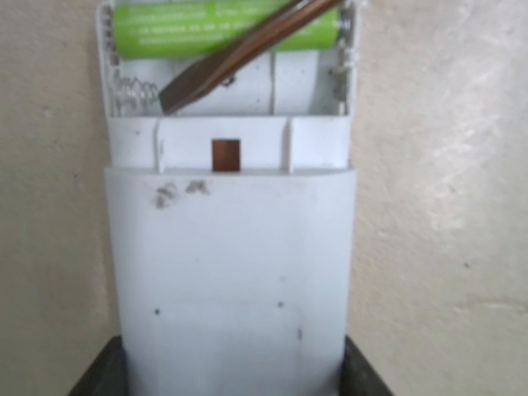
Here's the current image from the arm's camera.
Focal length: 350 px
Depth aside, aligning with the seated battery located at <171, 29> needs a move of 1.0 centimeters to the left and 7.8 centimeters up.
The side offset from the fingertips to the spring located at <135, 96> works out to 1.9 centimeters to the left.
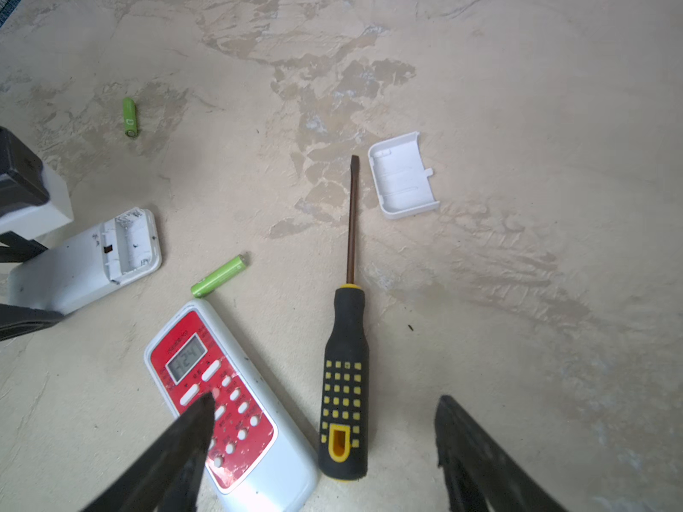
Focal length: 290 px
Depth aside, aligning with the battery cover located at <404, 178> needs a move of 5.9 centimeters to the right and 3.9 centimeters up.
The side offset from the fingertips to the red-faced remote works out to 5.5 centimeters to the left.
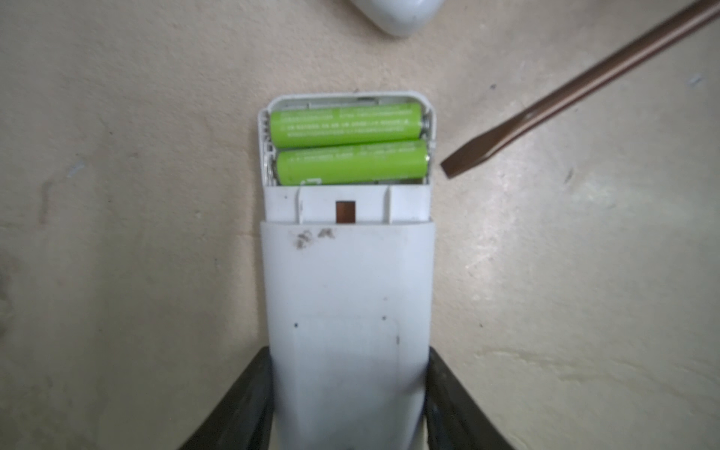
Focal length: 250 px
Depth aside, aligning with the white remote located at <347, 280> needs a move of 0.1 centimeters to the right and 3.9 centimeters up.
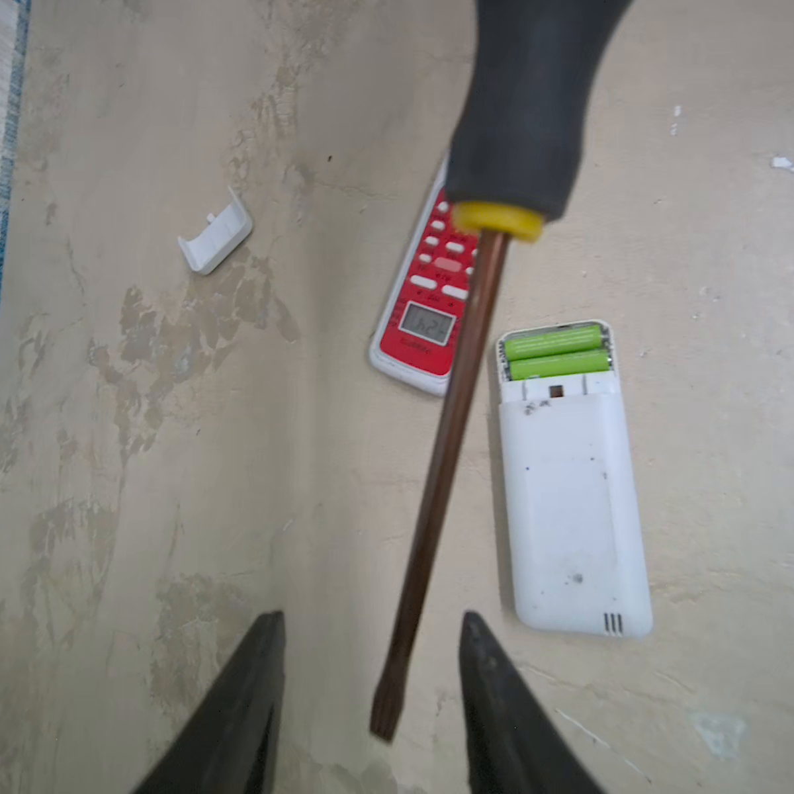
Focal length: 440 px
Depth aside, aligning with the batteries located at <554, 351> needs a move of 9.2 centimeters to the right and 0.5 centimeters up.
